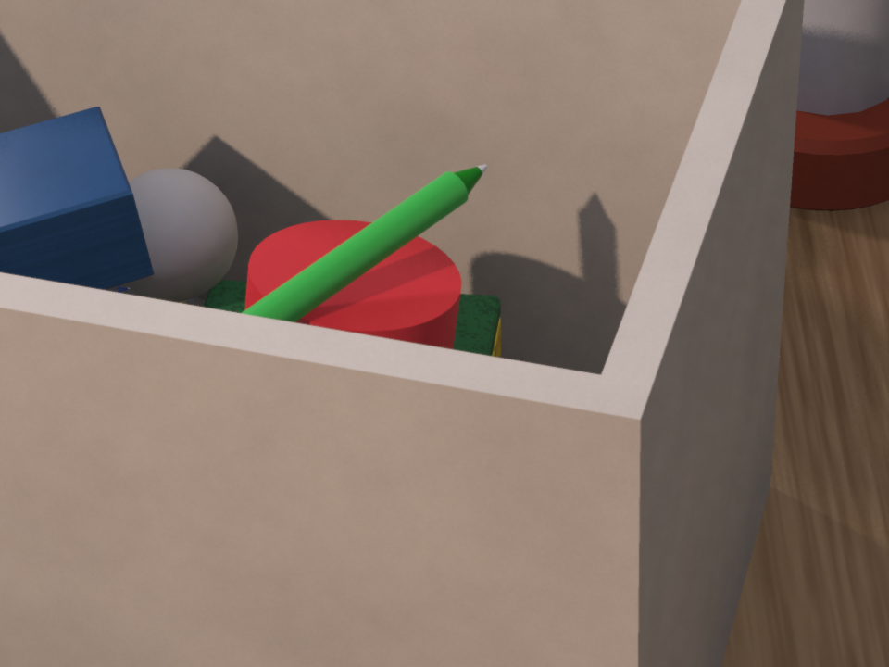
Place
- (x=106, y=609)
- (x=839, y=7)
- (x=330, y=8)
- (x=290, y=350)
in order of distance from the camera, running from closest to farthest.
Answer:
(x=290, y=350) → (x=106, y=609) → (x=330, y=8) → (x=839, y=7)

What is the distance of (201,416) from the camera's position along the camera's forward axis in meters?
0.484

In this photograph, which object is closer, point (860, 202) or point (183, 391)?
point (183, 391)

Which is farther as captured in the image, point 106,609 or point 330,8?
point 330,8

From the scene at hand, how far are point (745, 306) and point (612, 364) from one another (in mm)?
134

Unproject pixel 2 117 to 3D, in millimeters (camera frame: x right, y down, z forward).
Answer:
(-150, -73, 707)

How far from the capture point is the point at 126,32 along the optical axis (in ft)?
2.185

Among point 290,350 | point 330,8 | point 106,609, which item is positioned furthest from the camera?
point 330,8

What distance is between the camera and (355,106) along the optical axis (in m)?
0.657

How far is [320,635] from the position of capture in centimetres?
52.5

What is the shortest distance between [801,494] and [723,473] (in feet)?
0.452

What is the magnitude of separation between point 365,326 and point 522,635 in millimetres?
110

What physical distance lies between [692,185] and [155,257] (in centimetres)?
21.1

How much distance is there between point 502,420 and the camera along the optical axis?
0.454 m

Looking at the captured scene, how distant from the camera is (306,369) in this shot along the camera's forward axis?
462 millimetres

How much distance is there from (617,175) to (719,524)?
114 mm

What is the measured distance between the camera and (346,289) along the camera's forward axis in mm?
587

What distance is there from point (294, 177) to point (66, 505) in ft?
0.635

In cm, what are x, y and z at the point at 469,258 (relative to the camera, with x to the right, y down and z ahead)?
(0.8, -2.4, 68.5)

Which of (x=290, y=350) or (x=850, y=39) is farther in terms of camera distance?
(x=850, y=39)

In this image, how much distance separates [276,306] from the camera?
562 mm

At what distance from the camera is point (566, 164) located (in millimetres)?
647

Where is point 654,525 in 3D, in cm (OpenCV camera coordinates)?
(4.9, 4.4, 48.4)
